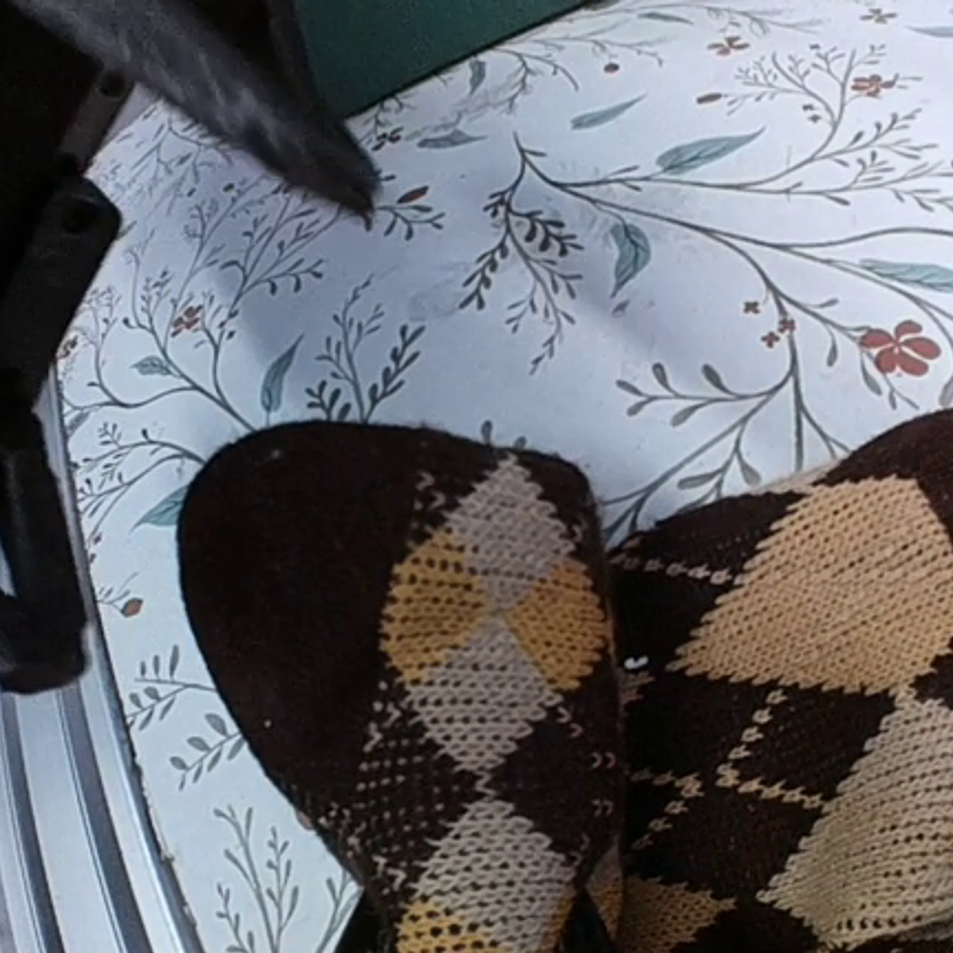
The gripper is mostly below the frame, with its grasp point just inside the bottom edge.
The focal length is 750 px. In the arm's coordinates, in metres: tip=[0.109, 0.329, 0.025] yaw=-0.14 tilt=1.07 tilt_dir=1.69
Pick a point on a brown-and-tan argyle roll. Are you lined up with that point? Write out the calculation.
Brown-and-tan argyle roll: at (892, 656)
Spot straight below the gripper: (476, 908)
Offset right in the image ≈ 0.059 m
Offset up in the image ≈ 0.024 m
Image right, in the arm's axes = (cos(yaw), sin(yaw)) = (cos(-0.14), sin(-0.14)) = (0.990, -0.140)
Image up, in the arm's axes = (-sin(yaw), cos(yaw)) = (0.140, 0.990)
Move = offset right × image right + offset up × image up = 0.059 × (0.990, -0.140) + 0.024 × (0.140, 0.990) = (0.062, 0.015) m
Goal = tip + move = (0.109, 0.329) + (0.062, 0.015) = (0.171, 0.344) m
Distance to move = √(0.062² + 0.015²) = 0.064 m
Lined up (within 0.02 m)? 0.064 ≥ 0.02, so no
